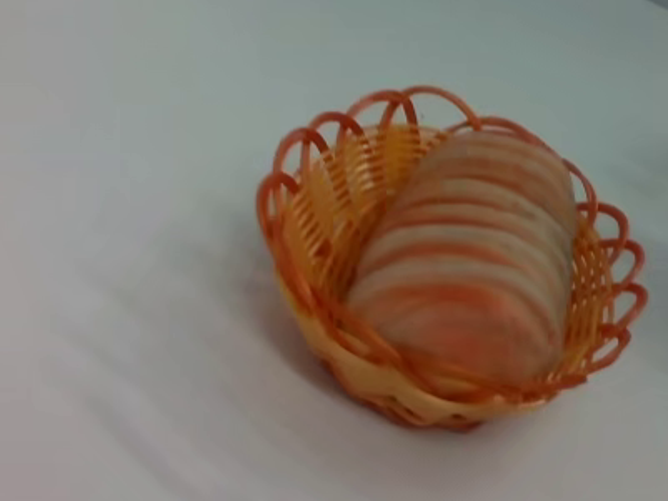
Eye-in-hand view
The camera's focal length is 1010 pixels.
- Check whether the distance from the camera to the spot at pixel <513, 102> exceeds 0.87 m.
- no
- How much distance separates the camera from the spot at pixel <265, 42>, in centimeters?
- 49.1 cm
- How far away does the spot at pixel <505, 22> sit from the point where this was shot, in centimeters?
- 63.0 cm
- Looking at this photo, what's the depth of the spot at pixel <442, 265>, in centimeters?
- 28.7 cm
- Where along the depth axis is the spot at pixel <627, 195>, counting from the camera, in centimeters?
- 47.1 cm
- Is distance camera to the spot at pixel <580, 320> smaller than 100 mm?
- no
